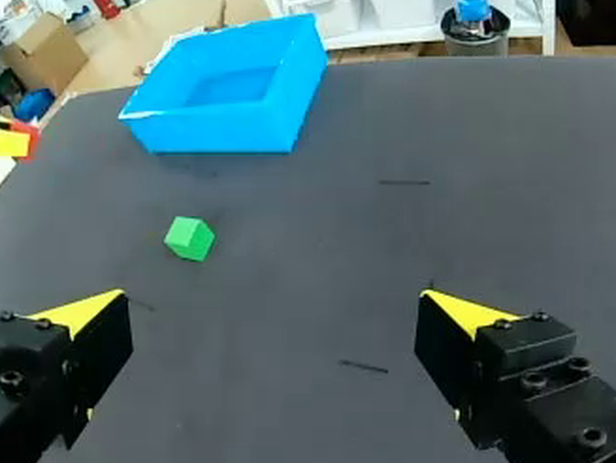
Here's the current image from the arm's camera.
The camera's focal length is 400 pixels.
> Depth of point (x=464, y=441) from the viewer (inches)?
Around 8.4 inches.
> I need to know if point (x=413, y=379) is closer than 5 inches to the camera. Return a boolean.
false
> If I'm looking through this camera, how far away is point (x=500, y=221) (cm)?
Somewhere near 28.6 centimeters.
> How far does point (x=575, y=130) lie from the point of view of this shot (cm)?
About 29.5 centimeters.
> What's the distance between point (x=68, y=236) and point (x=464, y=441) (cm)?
I get 49.5 centimeters.
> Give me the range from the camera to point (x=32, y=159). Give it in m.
Estimated at 0.631 meters.
